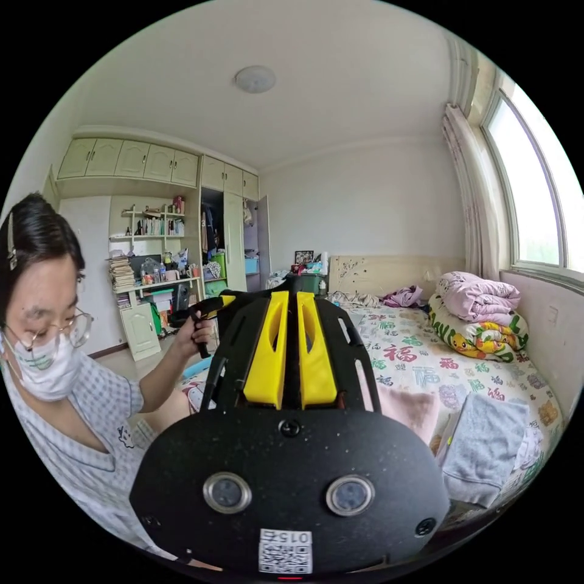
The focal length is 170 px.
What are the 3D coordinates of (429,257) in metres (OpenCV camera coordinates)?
(2.818, -0.782, 2.736)

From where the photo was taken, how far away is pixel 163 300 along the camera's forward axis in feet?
9.927

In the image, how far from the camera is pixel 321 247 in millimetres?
3852

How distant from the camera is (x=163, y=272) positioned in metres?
2.730

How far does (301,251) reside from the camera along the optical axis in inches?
161.53

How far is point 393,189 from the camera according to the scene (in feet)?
9.178

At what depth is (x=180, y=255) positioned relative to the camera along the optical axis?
339.0cm

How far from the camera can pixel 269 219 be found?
4337 mm

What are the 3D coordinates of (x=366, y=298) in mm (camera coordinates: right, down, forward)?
(1402, 39, 2978)

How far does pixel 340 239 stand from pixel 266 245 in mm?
2026

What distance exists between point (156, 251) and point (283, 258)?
10.200 feet

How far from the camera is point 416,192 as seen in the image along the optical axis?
8.393ft

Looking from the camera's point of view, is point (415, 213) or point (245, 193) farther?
point (245, 193)

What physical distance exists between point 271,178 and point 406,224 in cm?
366.0

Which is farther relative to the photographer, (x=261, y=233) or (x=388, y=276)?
(x=261, y=233)

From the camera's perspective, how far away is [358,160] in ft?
9.764

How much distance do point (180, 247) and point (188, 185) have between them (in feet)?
4.820

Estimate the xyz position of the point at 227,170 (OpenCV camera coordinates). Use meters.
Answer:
(-1.563, -3.100, 3.379)

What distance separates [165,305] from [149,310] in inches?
20.28

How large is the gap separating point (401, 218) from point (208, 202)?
4.396 meters
